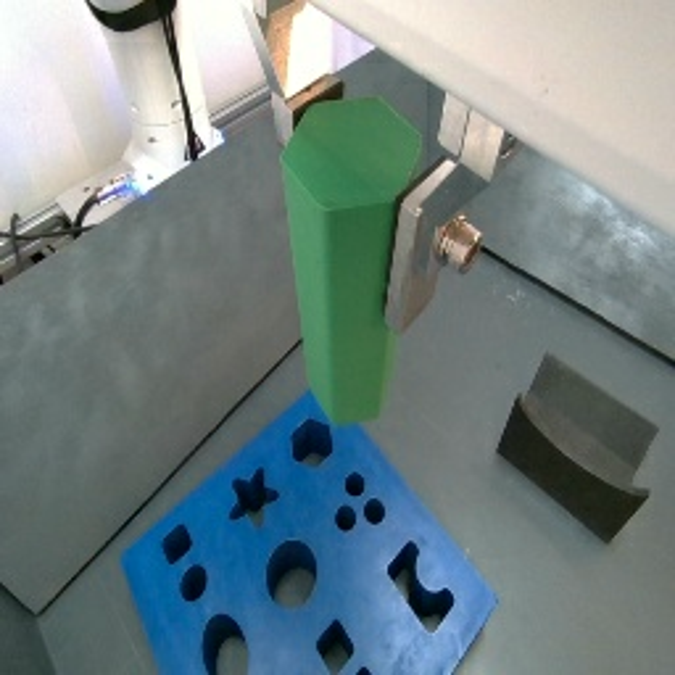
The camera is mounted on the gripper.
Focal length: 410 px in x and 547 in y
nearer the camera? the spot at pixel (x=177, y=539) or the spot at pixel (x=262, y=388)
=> The spot at pixel (x=177, y=539)
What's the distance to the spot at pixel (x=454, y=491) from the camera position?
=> About 43.4 cm
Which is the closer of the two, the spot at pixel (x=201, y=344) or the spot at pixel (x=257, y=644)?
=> The spot at pixel (x=257, y=644)
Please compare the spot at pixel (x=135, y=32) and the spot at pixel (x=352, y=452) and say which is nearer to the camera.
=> The spot at pixel (x=352, y=452)
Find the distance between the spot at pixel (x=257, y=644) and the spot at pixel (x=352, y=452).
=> About 15.0 cm
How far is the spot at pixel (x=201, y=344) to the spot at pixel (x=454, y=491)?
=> About 30.4 cm
